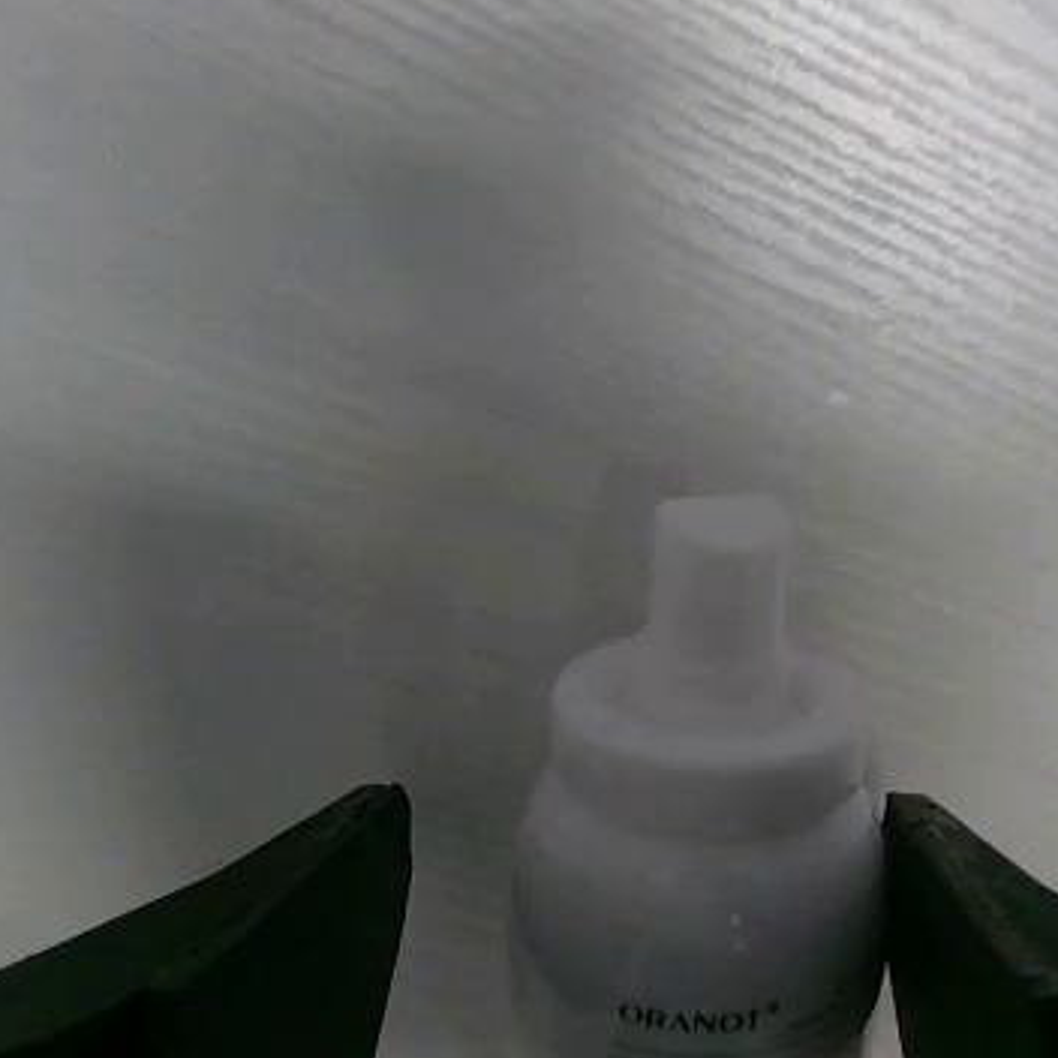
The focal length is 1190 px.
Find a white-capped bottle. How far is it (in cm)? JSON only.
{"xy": [698, 861], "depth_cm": 11.6}
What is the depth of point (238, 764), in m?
0.15
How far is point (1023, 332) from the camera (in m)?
0.14
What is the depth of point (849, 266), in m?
0.13
